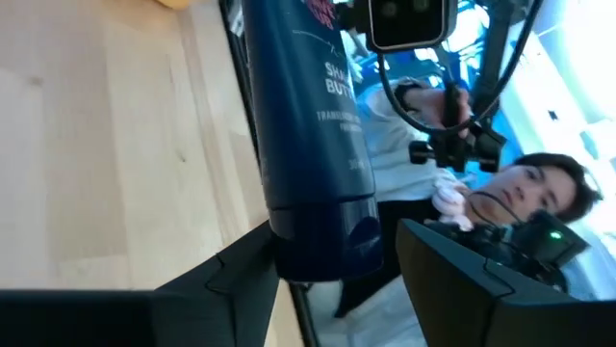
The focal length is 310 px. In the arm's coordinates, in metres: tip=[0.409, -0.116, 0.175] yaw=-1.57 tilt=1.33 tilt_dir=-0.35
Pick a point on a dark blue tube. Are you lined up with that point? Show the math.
Dark blue tube: pixel (318, 178)
Going straight down, the gripper lands at: (77, 334)
Error right in the image ~ -0.034 m (as if seen from straight overhead; perspective puts the point's pixel right of the landing spot)
Error up in the image ~ -0.011 m (as if seen from straight overhead; perspective puts the point's pixel above the landing spot)
Image right, in the arm's axes = (cos(yaw), sin(yaw)) = (cos(-1.57), sin(-1.57)) = (0.001, -1.000)
Image up, in the arm's axes = (-sin(yaw), cos(yaw)) = (1.000, 0.001)
Move = error right * image right + error up * image up = -0.034 * (0.001, -1.000) + (-0.011) * (1.000, 0.001) = (-0.011, 0.034) m
Goal = tip + move = (0.409, -0.116) + (-0.011, 0.034) = (0.398, -0.082) m
Distance to move = sqrt((-0.011)**2 + 0.034**2) = 0.036 m
Lined up (within 0.02 m)? 0.036 >= 0.02, so no
